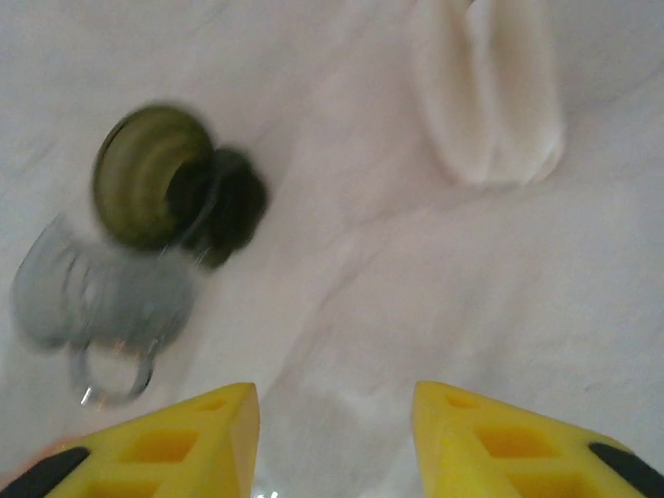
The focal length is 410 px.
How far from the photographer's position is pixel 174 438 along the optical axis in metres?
0.071

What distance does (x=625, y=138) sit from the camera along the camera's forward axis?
26.0cm

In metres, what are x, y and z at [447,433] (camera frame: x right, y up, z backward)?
(0.020, -0.031, -0.069)

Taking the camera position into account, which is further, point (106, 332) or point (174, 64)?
point (174, 64)

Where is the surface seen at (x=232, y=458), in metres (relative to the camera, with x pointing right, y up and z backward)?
(-0.017, -0.037, -0.071)

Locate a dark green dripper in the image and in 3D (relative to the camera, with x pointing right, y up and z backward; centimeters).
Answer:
(156,176), at (-13.2, 5.7, -31.3)

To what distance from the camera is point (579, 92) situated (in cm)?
27.1

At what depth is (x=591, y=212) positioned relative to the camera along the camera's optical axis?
0.860 ft

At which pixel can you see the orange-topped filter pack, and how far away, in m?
[493, 99], 0.211 m

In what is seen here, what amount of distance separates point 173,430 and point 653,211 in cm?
29.8

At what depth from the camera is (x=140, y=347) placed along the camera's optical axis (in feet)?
1.040

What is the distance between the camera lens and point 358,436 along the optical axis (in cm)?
29.4

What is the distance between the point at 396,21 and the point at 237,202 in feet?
0.622

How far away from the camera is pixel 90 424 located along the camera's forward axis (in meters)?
0.370

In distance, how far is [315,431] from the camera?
11.99 inches

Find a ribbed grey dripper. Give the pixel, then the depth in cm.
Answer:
[99, 296], 28.9 cm

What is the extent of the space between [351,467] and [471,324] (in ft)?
0.443

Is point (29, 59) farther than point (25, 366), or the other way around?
point (29, 59)

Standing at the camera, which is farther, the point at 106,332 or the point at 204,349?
the point at 204,349

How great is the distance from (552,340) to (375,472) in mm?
152
